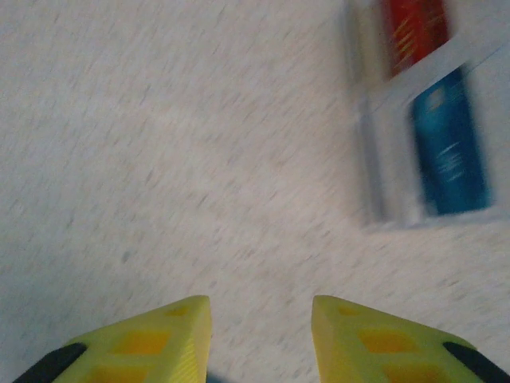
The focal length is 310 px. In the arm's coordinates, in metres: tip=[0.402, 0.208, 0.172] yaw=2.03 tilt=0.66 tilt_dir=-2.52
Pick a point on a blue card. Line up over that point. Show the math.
Blue card: pixel (448, 155)
Spot straight below the gripper: (285, 276)
Error right in the picture: about 0.104 m
Error up in the picture: about 0.076 m
Picture right, in the arm's axes = (cos(yaw), sin(yaw)) = (cos(2.03), sin(2.03)) = (-0.443, 0.896)
Picture up, in the arm's axes = (-sin(yaw), cos(yaw)) = (-0.896, -0.443)
Move = error right * picture right + error up * picture up = 0.104 * (-0.443, 0.896) + 0.076 * (-0.896, -0.443) = (-0.114, 0.060) m
Target = tip + move = (0.402, 0.208) + (-0.114, 0.060) = (0.288, 0.268) m
Distance to move = sqrt((-0.114)^2 + 0.060^2) = 0.129 m
Lined up to begin with (within 0.02 m)? 0.129 >= 0.02, so no
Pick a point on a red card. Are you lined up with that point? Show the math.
Red card: pixel (413, 29)
Spot straight below the gripper: (285, 276)
Error right in the picture: about 0.094 m
Error up in the picture: about 0.165 m
Picture right, in the arm's axes = (cos(yaw), sin(yaw)) = (cos(2.03), sin(2.03)) = (-0.443, 0.896)
Picture up, in the arm's axes = (-sin(yaw), cos(yaw)) = (-0.896, -0.443)
Move = error right * picture right + error up * picture up = 0.094 * (-0.443, 0.896) + 0.165 * (-0.896, -0.443) = (-0.189, 0.011) m
Target = tip + move = (0.402, 0.208) + (-0.189, 0.011) = (0.213, 0.219) m
Distance to move = sqrt((-0.189)^2 + 0.011^2) = 0.189 m
Lined up (within 0.02 m)? 0.189 >= 0.02, so no
